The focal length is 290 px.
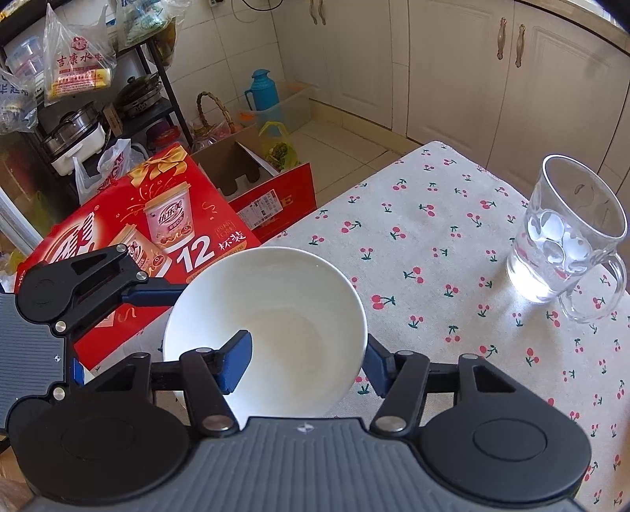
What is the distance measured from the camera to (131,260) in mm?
172

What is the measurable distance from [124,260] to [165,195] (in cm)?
23.5

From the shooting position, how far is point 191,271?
0.28 m

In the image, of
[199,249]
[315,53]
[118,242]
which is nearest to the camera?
[199,249]

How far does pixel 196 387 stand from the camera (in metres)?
0.07

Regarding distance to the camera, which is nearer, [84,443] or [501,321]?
[84,443]

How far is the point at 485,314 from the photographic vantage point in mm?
189

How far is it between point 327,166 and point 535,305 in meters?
1.16

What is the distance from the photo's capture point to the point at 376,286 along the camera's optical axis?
0.709 feet

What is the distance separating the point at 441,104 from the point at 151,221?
3.308 ft

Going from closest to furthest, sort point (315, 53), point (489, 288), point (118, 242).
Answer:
point (489, 288)
point (118, 242)
point (315, 53)

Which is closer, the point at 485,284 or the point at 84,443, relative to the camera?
the point at 84,443

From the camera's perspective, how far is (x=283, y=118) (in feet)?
4.35

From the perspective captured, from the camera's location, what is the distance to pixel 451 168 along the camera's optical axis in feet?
0.92

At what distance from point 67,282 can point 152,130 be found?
4.260 ft

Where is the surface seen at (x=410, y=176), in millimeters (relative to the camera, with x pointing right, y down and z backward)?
(109, -98, -281)

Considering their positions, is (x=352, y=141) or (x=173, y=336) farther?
(x=352, y=141)

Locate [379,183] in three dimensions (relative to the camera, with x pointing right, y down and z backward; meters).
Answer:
(0.075, -0.088, -0.280)

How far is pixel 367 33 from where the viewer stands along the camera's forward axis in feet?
2.78

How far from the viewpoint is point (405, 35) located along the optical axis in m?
0.74

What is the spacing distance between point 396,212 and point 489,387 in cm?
20.7

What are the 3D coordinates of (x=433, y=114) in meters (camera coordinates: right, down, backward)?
(0.481, -0.584, -0.913)

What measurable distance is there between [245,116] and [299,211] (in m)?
0.83
